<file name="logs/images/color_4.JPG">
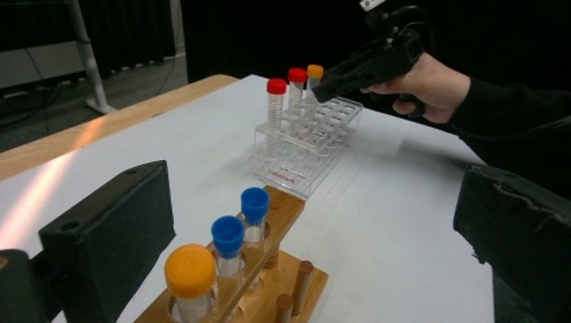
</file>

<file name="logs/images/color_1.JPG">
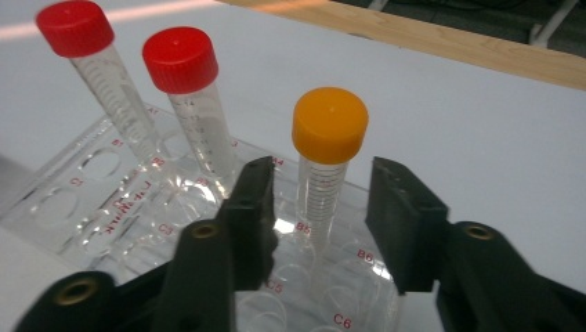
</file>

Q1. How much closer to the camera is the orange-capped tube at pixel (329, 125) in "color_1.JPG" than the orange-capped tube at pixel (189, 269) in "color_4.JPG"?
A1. 1.7 in

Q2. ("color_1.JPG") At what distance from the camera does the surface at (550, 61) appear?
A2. about 12.7 in

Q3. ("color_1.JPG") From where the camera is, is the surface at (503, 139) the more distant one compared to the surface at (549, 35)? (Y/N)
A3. N

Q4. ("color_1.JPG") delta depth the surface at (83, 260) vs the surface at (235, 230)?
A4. about 1.5 in

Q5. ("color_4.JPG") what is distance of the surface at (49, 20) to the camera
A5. about 67.1 in

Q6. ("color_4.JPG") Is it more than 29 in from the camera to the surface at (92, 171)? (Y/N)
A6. N

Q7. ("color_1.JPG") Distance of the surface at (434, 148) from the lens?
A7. about 9.0 in

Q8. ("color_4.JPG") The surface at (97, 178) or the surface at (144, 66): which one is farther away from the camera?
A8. the surface at (144, 66)

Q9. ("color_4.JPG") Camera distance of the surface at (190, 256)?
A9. about 5.0 in

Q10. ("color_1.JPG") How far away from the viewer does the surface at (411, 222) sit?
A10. about 2.9 in

